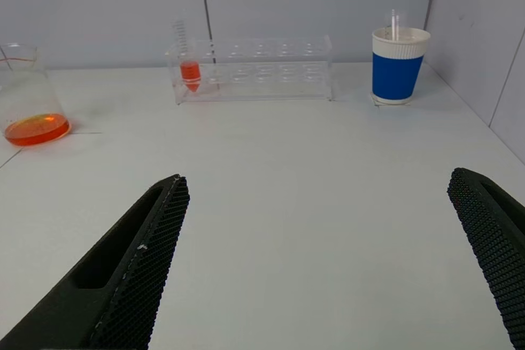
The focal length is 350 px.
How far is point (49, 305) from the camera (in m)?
0.073
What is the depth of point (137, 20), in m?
0.623
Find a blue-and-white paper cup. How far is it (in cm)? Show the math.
Location: (397, 54)
Edges: (372, 65), (420, 66)
Size in the image = sqrt((420 - 372)**2 + (66 - 65)**2) = 48 px
Physical size ~ 6.3 cm
Depth = focal length * physical size / size in the image = 350 * 6.3 / 48 = 45.9 cm
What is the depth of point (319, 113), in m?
0.490
